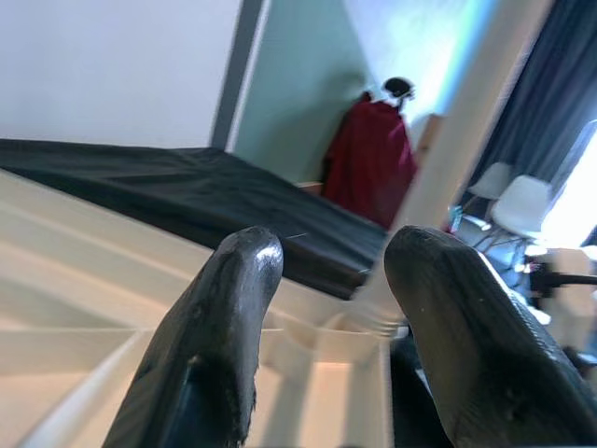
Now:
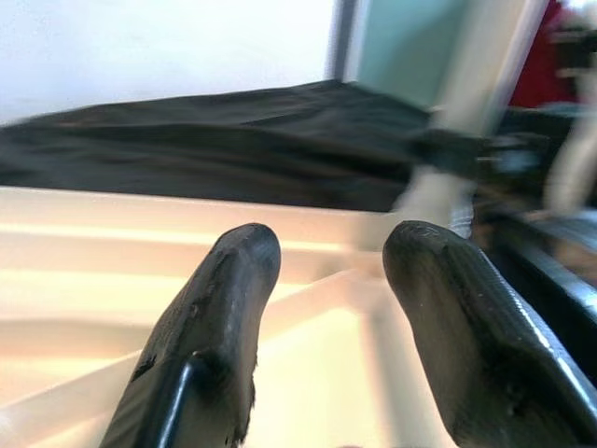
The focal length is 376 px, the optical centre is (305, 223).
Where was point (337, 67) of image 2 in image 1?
[216, 137]
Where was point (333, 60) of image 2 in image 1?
[213, 129]
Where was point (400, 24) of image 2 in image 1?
[276, 109]
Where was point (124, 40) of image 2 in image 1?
out of view
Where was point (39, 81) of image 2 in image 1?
out of view
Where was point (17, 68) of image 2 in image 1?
out of view
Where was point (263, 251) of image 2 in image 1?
on the gripper
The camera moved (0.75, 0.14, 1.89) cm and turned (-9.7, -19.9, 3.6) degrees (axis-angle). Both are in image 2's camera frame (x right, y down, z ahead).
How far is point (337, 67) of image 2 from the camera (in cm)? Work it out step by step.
In image 1: (216, 137)
Lens distortion: small
Corrected for the turn = (216, 137) rotated by (9.7, 19.9, -3.6) degrees = (340, 71)
Shift in y = 71 − 67 = 4 px, too small to triangulate
Depth by eye ≈ 84.4 cm
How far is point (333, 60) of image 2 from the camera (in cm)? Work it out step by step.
In image 1: (213, 129)
Lens distortion: small
Corrected for the turn = (213, 129) rotated by (9.7, 19.9, -3.6) degrees = (336, 63)
Shift in x = 336 − 333 = 3 px, too small to triangulate
Depth by eye ≈ 83.1 cm
